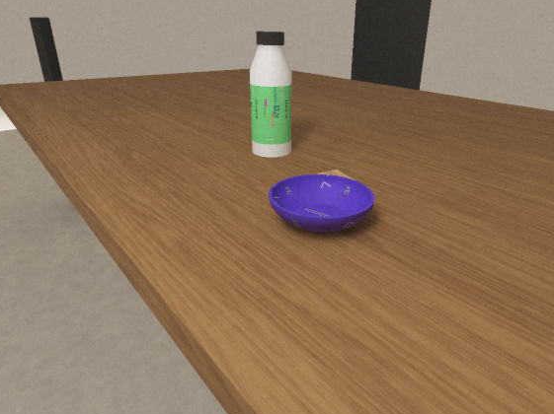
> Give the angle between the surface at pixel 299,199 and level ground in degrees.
38 degrees
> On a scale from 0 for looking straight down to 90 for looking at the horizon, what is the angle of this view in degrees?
64 degrees
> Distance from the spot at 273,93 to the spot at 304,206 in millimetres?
153 mm
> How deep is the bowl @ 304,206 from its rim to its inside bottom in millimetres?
20 mm
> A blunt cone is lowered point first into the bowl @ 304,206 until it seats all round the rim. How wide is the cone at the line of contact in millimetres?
75 mm
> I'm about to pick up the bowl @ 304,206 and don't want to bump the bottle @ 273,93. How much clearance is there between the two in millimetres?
116 mm
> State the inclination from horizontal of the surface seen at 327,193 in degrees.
43 degrees
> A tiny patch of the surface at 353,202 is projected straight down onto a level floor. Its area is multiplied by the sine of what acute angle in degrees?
48 degrees
